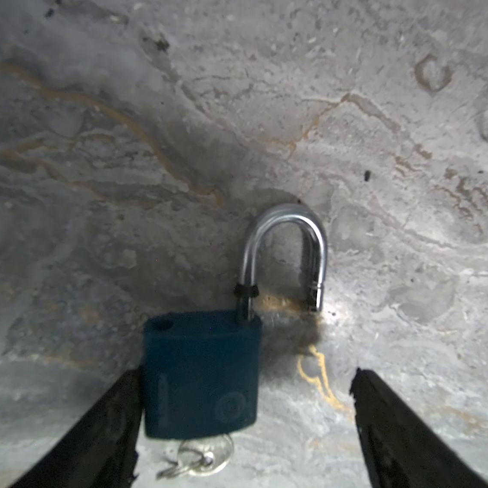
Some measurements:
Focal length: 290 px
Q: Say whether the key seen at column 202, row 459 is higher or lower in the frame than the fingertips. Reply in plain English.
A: The key seen at column 202, row 459 is lower in the frame.
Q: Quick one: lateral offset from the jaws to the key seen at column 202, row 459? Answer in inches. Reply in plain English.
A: Measured sideways from the fingers, the position of the key seen at column 202, row 459 is 0.7 inches left.
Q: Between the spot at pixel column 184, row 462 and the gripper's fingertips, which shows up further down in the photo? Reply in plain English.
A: In the photo, the spot at pixel column 184, row 462 appears further down.
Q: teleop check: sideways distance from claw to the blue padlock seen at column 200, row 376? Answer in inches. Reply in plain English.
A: The left/right displacement of the blue padlock seen at column 200, row 376 relative to the tool tip is 0.6 inches left.
